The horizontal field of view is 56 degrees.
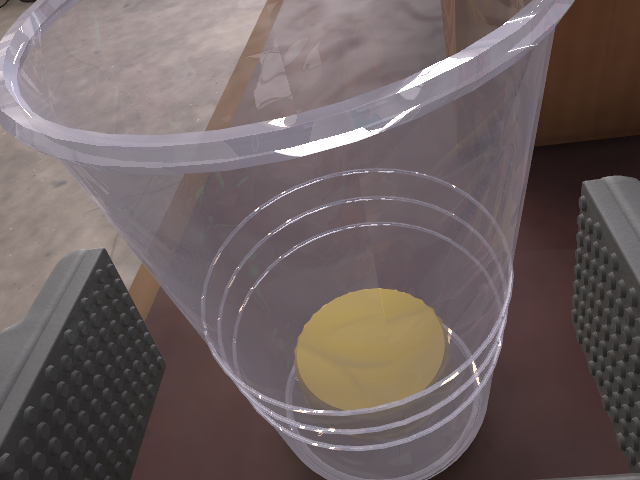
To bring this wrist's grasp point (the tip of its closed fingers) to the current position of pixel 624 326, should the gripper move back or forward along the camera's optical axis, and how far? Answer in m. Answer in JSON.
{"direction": "back", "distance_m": 0.032}

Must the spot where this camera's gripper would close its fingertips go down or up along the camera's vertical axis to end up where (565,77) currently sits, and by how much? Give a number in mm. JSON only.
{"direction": "up", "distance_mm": 66}

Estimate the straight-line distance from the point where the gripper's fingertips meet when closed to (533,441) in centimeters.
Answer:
6.8

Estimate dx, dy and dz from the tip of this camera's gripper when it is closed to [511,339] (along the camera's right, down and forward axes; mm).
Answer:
(50, 19, 46)

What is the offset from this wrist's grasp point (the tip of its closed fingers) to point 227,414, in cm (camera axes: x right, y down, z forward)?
(-3.3, 4.2, 4.8)

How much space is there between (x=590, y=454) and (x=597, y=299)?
0.189ft

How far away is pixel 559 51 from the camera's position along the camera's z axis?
0.202m

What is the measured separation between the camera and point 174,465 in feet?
0.559

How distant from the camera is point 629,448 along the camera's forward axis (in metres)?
0.103

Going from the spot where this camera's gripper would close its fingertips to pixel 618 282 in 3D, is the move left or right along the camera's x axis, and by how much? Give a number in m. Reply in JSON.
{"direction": "right", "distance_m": 0.042}

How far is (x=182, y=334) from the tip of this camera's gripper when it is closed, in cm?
9.3

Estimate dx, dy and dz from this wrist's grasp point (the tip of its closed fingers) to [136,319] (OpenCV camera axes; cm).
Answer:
(-4.7, 0.8, 0.6)

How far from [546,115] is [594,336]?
130 millimetres

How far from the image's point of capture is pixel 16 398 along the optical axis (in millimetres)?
96

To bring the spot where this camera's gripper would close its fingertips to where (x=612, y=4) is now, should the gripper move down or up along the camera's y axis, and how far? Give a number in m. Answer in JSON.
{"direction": "up", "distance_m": 0.082}

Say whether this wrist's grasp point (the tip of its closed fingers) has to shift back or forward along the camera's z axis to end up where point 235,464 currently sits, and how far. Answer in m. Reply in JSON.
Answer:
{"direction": "forward", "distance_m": 0.036}

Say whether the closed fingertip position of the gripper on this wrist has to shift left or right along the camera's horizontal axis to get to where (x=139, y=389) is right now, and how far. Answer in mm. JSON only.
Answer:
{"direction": "left", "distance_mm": 45}

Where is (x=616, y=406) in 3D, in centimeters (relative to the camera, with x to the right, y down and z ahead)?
(5.2, 2.9, 10.7)

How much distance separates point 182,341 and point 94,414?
88 millimetres

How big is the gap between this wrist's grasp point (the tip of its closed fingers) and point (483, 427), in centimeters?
6.2
